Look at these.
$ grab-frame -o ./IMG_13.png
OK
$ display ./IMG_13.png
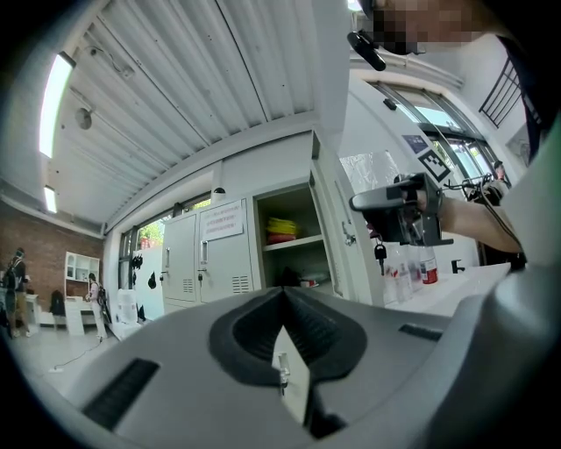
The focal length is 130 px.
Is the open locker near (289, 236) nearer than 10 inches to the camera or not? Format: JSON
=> {"result": false}
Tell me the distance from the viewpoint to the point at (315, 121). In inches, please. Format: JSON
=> {"result_in": 41.0}
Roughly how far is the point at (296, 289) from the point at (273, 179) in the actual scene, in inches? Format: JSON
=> {"result_in": 42.7}
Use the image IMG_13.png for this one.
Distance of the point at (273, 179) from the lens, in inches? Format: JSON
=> {"result_in": 43.1}
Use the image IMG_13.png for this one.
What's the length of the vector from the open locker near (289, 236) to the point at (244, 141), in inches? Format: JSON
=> {"result_in": 42.9}
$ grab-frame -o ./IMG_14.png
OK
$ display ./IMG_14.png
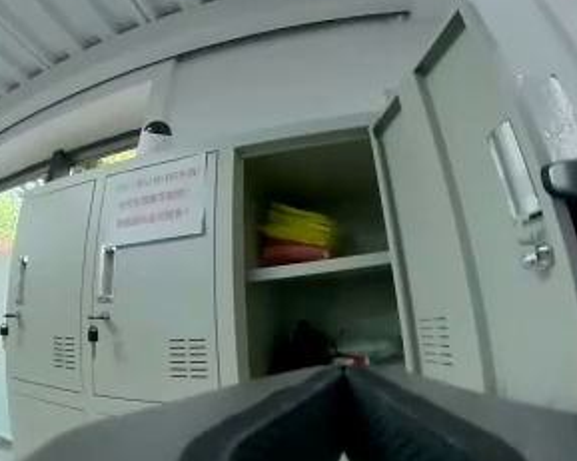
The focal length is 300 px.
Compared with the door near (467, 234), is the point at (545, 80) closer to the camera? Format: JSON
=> {"result": false}
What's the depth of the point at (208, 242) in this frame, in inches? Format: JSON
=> {"result_in": 19.2}
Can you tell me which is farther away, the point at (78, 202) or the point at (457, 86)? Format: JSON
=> {"result": "point at (78, 202)"}
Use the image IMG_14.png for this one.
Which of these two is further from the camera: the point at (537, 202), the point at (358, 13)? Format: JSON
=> {"result": "point at (358, 13)"}
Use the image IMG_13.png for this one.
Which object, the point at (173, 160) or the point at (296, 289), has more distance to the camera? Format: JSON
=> {"result": "point at (173, 160)"}
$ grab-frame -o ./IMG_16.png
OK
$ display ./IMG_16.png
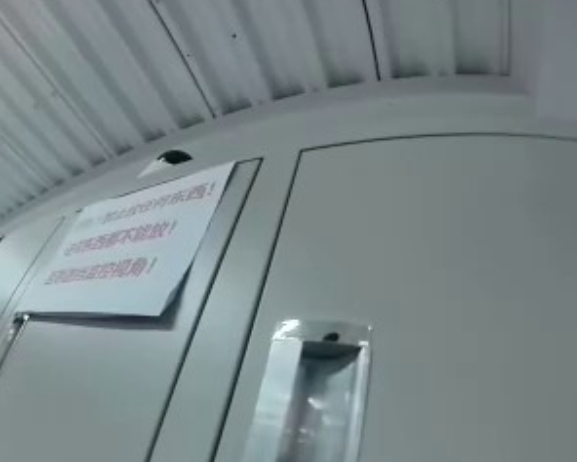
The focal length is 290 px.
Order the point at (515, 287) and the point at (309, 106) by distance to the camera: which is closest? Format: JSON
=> {"result": "point at (515, 287)"}
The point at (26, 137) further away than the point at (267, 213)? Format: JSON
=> {"result": true}
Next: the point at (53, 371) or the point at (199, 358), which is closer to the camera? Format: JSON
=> {"result": "point at (199, 358)"}
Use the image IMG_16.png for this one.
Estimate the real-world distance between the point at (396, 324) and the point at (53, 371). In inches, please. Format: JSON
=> {"result_in": 8.4}
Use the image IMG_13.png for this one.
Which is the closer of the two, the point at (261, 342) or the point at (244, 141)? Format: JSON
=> {"result": "point at (261, 342)"}
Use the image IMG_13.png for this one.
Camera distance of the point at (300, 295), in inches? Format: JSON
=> {"result_in": 3.6}
